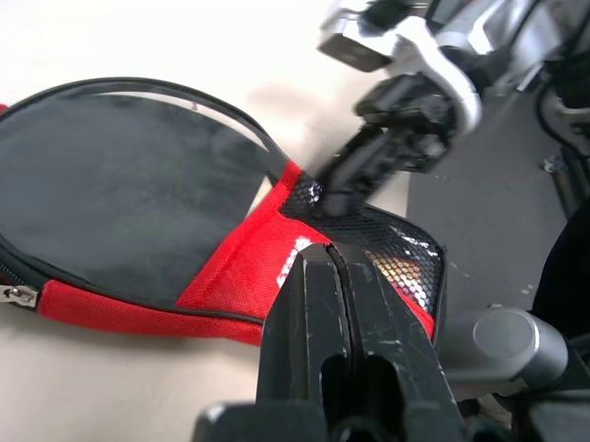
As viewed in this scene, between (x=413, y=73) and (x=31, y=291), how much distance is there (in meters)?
0.223

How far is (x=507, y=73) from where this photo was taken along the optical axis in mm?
230

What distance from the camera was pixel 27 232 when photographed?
18.1 cm

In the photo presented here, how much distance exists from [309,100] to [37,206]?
0.243 metres

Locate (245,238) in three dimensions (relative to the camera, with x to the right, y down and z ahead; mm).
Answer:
(-28, 10, 212)

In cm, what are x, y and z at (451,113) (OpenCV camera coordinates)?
(9.2, -6.3, 21.8)

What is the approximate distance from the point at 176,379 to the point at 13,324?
0.254ft

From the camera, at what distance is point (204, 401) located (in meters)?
0.171

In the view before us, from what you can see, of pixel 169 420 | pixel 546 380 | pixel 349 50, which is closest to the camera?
pixel 169 420

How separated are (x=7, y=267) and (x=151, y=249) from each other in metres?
0.062

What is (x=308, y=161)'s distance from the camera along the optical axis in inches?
11.72

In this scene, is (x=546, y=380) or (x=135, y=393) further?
(x=546, y=380)

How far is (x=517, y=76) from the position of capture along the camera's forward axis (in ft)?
0.773

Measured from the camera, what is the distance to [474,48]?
22.2 cm

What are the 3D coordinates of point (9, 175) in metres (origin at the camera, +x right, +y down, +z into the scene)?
(-0.151, -0.024, 0.196)

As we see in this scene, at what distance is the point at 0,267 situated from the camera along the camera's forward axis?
16.0 cm

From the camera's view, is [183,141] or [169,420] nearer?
[169,420]

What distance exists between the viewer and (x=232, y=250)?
20.2 cm

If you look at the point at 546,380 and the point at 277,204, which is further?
the point at 546,380

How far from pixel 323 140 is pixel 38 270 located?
0.747ft

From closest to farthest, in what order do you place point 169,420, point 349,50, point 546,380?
1. point 169,420
2. point 349,50
3. point 546,380

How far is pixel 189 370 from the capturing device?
17.7 cm

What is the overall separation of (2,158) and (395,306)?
0.740 feet
